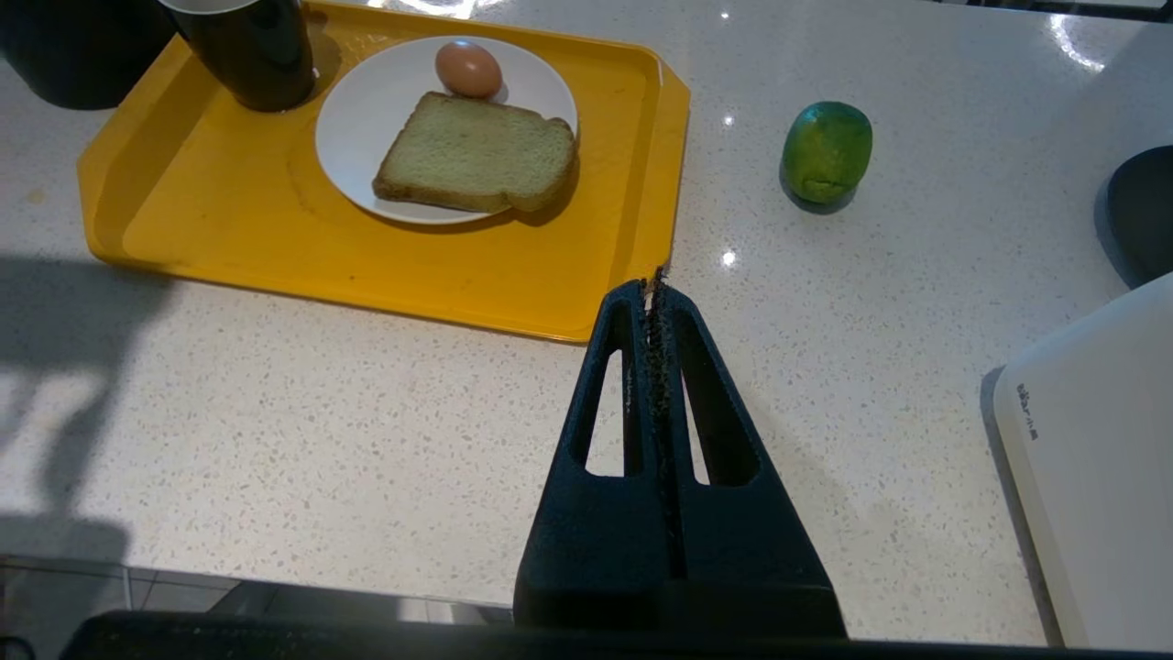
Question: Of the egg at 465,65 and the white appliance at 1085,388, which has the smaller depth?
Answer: The white appliance

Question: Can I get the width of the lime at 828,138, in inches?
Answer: 2.3 inches

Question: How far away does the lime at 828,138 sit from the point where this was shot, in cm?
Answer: 41.6 centimeters

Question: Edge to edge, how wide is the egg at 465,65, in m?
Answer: 0.056 meters

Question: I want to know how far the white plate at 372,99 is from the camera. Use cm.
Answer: 47.8 centimeters

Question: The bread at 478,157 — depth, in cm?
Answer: 43.0 centimeters

